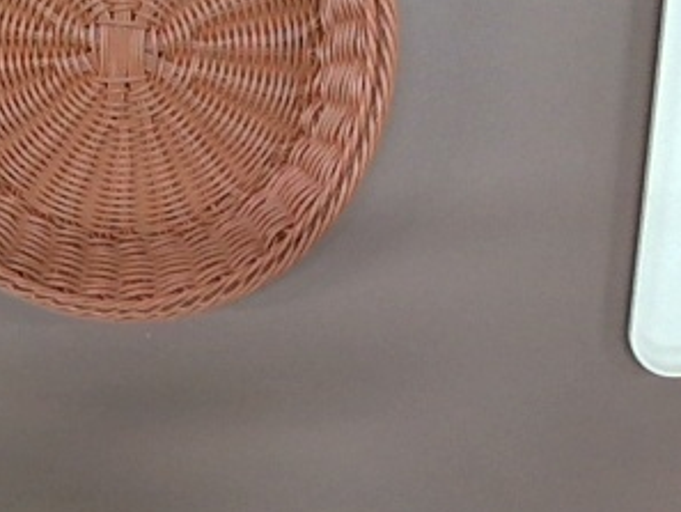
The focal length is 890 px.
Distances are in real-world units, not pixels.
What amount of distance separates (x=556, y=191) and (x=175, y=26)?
250mm

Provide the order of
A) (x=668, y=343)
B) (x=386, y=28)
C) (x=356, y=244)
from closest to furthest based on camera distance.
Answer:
(x=386, y=28) → (x=356, y=244) → (x=668, y=343)

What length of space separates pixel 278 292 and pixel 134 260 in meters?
0.096

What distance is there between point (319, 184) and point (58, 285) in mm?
163

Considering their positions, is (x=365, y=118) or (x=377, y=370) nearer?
(x=365, y=118)

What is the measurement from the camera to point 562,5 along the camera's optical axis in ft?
1.797

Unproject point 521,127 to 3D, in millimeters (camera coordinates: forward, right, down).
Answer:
(562, 106, -75)

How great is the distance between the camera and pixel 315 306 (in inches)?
22.65

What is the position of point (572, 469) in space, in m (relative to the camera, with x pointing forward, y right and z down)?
(0.625, 0.160, 0.149)

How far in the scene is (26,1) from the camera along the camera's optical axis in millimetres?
505

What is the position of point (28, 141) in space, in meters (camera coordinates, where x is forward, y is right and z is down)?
(0.522, -0.185, -0.068)

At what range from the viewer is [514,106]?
558 mm

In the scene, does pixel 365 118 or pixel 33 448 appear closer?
pixel 365 118

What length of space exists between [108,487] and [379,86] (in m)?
0.321

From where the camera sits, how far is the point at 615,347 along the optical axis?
1.986 ft

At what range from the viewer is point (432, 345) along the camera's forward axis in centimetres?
59.1

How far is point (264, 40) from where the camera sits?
526mm

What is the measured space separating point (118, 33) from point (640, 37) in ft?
0.990

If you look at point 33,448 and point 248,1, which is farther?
point 33,448

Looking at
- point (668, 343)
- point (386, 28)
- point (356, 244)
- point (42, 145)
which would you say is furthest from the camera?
point (668, 343)

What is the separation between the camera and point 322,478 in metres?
0.606

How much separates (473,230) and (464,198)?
21 millimetres

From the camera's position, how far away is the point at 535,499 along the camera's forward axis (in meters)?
0.628
